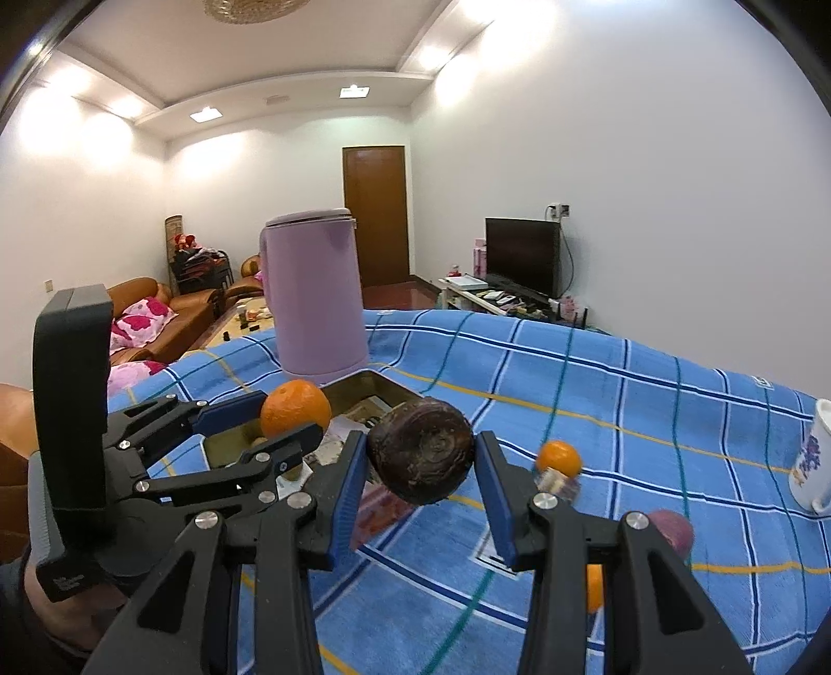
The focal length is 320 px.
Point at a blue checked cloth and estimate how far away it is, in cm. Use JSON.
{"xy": [642, 413], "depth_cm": 30.0}
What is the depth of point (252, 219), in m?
3.548
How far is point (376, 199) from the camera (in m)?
3.987
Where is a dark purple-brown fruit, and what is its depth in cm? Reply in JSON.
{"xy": [419, 448], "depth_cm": 11.0}
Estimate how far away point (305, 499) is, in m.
0.076
